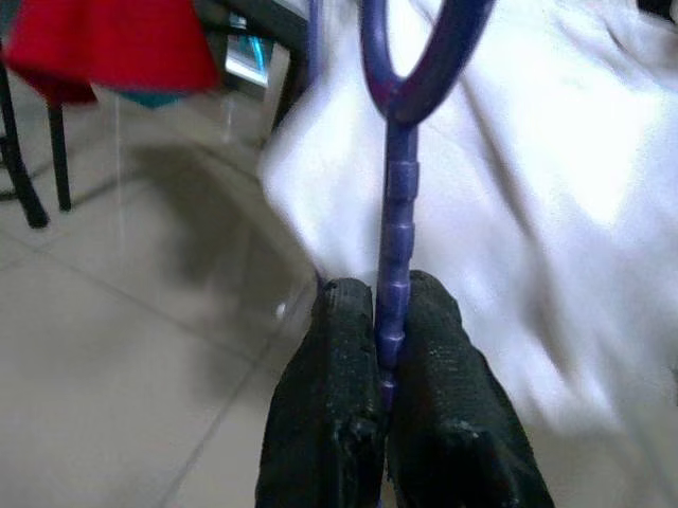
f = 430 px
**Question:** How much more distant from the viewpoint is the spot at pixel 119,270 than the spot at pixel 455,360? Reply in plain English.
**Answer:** Roughly 91.3 cm.

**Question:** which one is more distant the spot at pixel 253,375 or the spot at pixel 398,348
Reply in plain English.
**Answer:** The spot at pixel 253,375 is the farther one.

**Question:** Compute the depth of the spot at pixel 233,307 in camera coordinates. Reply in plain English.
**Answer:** Looks like 100.5 cm.

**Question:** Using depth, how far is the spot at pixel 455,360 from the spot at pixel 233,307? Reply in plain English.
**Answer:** I get 98.4 cm.

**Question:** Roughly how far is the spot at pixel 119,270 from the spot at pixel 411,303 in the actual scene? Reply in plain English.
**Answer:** roughly 103.7 cm

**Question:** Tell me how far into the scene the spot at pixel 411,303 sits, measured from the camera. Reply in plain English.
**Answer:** Close to 7.9 cm.

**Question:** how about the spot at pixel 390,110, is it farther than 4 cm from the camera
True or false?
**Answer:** True

